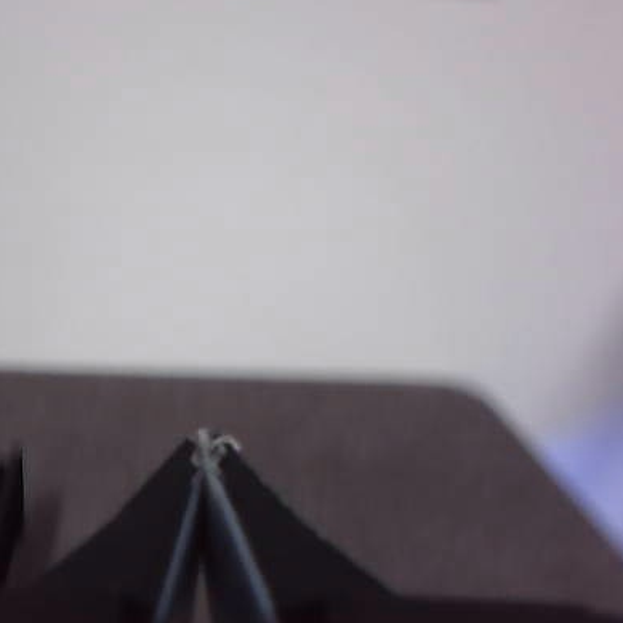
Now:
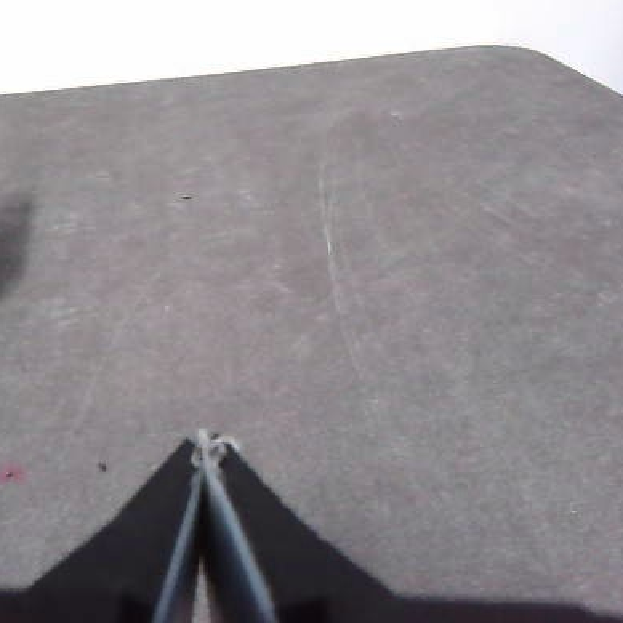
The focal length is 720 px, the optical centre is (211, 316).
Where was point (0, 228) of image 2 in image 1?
[32, 531]
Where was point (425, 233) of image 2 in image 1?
hidden
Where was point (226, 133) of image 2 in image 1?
hidden
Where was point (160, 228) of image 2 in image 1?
hidden
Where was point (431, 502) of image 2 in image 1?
out of view
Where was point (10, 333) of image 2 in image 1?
out of view
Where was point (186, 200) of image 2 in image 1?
hidden
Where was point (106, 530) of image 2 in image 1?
on the gripper
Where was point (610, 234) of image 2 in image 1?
out of view
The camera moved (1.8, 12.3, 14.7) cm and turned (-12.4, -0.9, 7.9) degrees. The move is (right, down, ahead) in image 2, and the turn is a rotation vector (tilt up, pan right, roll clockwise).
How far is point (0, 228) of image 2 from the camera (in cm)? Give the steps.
In image 1: (32, 531)
Lens distortion: small
Corrected for the turn = (32, 531) rotated by (12.4, 0.9, -7.9) degrees = (71, 390)
Parallax in y = 390 − 228 = 162 px
Pixels from centre = 390 − 316 = 74 px
Depth = (focal length × move down − pixels from centre × move ahead) ÷ parallax = (720 × 12.3 − 74 × 14.7) ÷ 162 = (8856 − 1087.8) ÷ 162 = 7768.2 ÷ 162 = 48.0 cm
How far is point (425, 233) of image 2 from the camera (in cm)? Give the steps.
In image 1: hidden, so can't triangulate
Estimated depth ≈ 42.9 cm
